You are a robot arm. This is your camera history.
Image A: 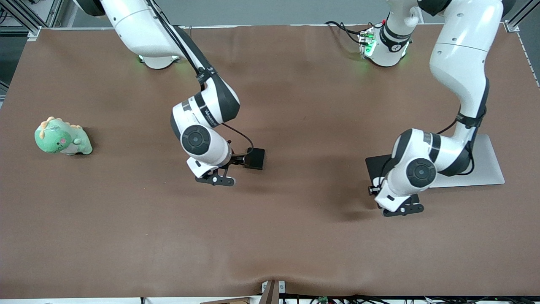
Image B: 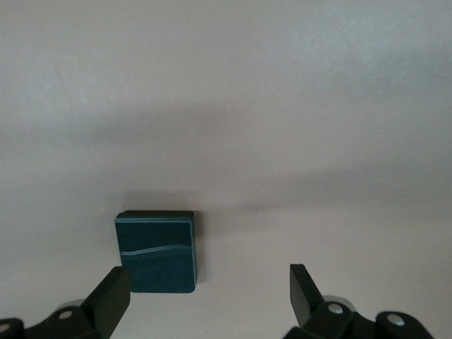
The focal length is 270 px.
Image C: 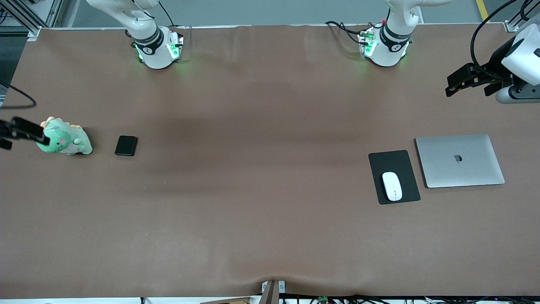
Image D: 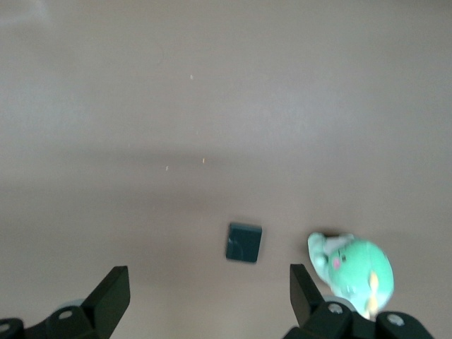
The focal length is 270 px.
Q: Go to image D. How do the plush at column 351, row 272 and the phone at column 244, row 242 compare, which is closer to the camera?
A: That's the plush.
